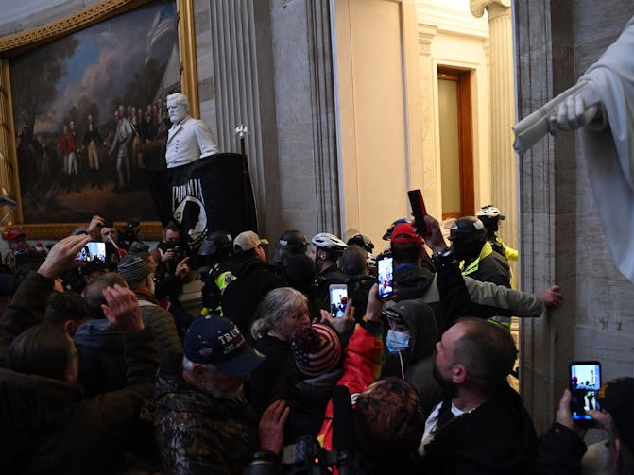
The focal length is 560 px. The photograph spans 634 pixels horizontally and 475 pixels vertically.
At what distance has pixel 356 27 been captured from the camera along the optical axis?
5737 mm

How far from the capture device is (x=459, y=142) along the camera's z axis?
9.35m

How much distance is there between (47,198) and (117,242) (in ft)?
18.1

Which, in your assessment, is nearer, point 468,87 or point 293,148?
point 293,148

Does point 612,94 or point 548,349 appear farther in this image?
point 548,349

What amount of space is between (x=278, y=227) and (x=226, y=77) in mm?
1847

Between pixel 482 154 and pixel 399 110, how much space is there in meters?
3.64

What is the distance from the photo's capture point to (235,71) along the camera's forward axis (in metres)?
6.37

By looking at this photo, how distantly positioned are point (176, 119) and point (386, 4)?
2.59m

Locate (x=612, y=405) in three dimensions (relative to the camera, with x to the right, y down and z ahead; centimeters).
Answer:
(57, 33, 109)

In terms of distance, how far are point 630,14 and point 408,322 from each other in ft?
6.86

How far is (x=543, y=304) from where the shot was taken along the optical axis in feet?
10.3

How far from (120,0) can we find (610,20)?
737 centimetres

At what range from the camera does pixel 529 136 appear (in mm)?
1619

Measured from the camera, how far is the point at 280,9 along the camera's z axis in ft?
19.5

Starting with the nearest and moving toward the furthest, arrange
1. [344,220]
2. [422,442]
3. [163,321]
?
1. [422,442]
2. [163,321]
3. [344,220]

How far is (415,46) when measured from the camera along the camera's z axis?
6.26 metres

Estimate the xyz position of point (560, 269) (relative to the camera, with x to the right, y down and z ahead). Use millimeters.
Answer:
(1389, 183, 3203)

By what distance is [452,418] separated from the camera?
156cm

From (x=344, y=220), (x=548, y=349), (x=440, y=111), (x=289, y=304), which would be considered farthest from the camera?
(x=440, y=111)

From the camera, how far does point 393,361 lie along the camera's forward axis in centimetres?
237

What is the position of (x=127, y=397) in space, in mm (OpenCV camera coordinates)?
(-658, 553, 1954)

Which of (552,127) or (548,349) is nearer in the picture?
(552,127)
